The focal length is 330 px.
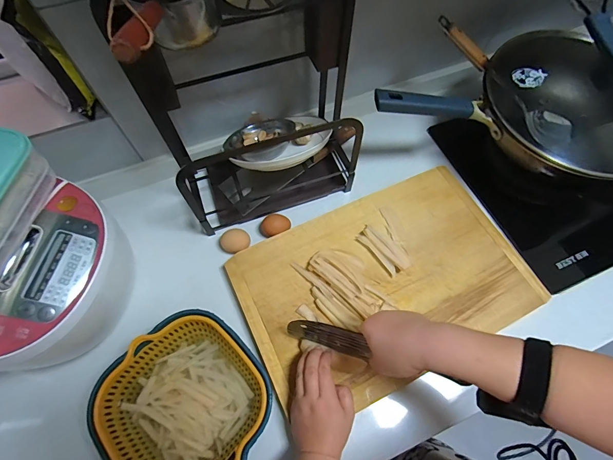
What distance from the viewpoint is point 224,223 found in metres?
0.65

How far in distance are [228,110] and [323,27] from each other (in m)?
0.28

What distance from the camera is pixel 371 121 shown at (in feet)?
2.63

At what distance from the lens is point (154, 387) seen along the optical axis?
48.9cm

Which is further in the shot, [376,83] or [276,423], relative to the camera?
[376,83]

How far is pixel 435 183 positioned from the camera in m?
0.66

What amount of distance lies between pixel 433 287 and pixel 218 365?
373 millimetres

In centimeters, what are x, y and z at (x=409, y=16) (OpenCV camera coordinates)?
(21.1, -43.4, 67.1)

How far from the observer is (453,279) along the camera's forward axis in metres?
0.57

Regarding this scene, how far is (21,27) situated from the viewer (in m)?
0.39

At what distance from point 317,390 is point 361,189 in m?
0.40

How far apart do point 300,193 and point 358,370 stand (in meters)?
0.34

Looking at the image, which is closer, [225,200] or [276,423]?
[276,423]

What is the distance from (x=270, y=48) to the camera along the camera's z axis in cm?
71.2

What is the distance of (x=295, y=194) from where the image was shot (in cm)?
65.6

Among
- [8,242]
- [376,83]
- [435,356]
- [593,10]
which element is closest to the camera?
[435,356]

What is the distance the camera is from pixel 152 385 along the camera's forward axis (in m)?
0.49

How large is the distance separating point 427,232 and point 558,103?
402 mm

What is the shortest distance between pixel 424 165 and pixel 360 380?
0.45 m

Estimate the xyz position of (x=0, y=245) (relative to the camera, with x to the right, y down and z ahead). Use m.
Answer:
(-0.335, 0.017, 0.361)

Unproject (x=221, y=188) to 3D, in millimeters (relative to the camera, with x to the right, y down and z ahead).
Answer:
(-175, -86, 674)

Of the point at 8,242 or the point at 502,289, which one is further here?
the point at 502,289

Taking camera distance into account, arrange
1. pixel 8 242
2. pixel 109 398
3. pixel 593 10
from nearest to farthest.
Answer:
1. pixel 8 242
2. pixel 109 398
3. pixel 593 10
